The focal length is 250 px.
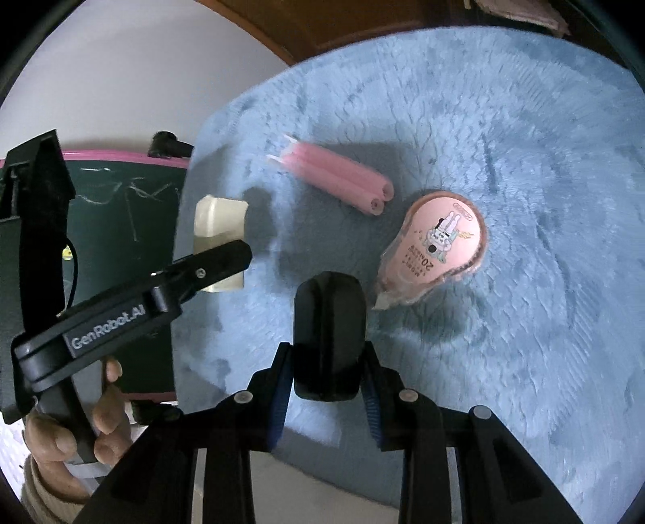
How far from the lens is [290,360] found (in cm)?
11.0

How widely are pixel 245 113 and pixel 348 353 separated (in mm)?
281

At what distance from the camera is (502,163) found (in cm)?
10.5

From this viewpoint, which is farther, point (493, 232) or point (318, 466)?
point (318, 466)

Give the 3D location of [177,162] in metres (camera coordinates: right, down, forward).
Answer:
(-0.294, -0.242, 0.386)

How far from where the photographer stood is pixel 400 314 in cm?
13.9

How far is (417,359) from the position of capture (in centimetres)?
13.2

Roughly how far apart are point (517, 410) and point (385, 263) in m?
0.118

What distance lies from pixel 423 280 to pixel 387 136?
10.1cm

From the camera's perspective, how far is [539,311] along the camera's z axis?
0.096 metres

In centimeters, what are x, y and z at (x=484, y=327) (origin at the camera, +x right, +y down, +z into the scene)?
(8.5, 2.3, 11.3)

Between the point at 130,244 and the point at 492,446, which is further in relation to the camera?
the point at 130,244

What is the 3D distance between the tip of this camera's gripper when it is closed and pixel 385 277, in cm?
5.0

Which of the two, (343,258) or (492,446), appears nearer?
(492,446)

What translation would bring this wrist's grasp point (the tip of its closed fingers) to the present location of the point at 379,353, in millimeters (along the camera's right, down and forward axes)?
(31, 5, 15)

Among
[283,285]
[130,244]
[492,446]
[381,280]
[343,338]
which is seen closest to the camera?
[492,446]

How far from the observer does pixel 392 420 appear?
0.069 metres

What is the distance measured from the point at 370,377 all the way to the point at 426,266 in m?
0.062

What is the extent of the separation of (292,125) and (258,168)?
0.050 metres

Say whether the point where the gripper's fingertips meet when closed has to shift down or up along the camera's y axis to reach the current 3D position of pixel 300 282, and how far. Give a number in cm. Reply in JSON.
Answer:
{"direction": "up", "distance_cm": 3.8}

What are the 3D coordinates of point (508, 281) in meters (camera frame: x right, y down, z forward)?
(0.097, -0.002, 0.107)

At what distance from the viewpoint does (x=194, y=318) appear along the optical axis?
25.5cm

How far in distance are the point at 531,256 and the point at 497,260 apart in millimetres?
21

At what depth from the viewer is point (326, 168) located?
14.5 centimetres

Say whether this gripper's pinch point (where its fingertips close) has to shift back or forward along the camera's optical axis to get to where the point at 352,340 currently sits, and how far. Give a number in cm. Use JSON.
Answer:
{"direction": "back", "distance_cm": 2.6}

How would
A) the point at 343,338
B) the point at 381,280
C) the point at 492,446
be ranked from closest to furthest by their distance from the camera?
the point at 492,446 < the point at 343,338 < the point at 381,280

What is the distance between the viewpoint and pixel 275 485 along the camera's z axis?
14.4 centimetres
